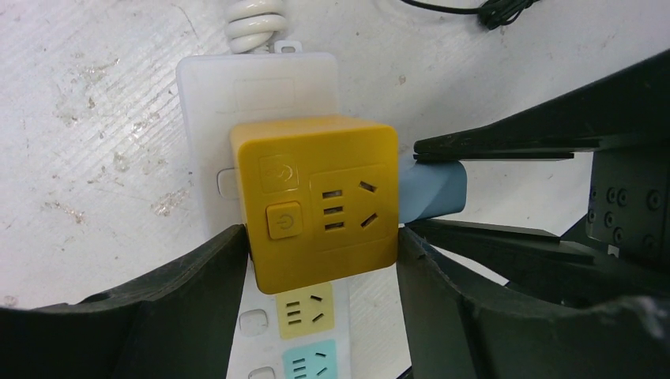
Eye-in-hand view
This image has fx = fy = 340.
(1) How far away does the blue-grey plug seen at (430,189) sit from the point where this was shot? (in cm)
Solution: 15.7 centimetres
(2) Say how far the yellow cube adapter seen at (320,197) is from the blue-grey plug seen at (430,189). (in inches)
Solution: 2.3 inches
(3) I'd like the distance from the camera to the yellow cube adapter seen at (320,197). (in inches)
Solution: 4.9 inches
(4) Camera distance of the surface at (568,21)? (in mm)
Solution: 234 millimetres
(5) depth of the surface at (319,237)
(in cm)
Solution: 12.9 centimetres
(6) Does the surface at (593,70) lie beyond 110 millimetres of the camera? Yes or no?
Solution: yes
